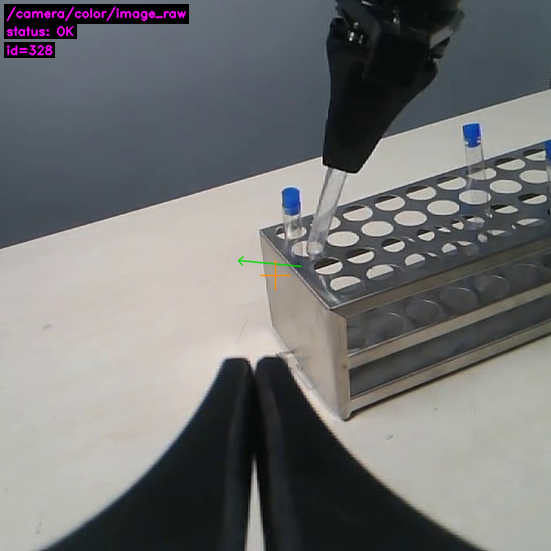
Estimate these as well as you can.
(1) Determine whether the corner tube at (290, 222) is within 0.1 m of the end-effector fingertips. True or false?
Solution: false
